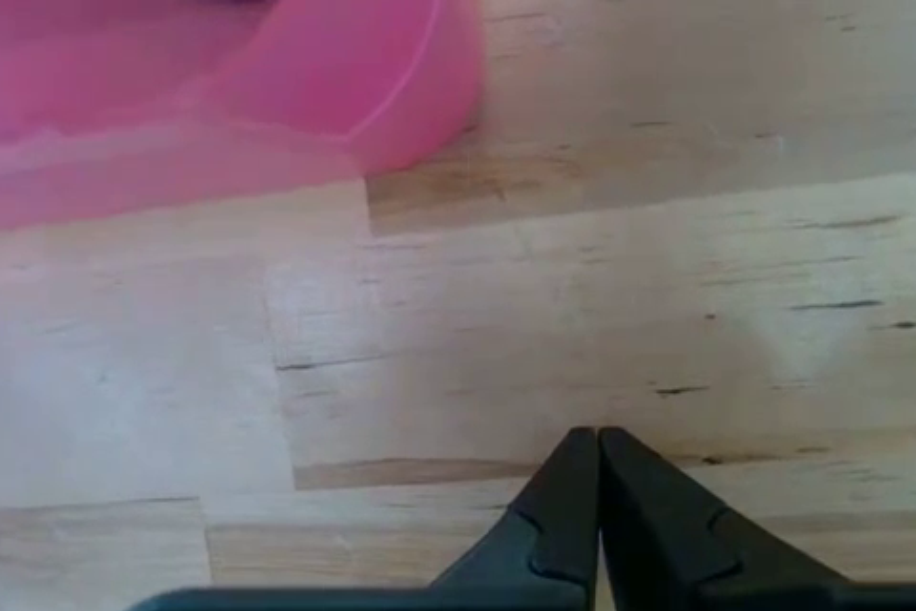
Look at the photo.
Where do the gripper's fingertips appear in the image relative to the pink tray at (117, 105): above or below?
below
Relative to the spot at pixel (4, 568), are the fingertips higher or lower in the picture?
higher
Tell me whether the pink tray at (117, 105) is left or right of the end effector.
left
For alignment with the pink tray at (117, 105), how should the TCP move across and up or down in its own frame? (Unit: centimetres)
left: 9.2 cm and up: 5.7 cm
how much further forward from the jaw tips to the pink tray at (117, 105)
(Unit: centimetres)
approximately 2.8 cm
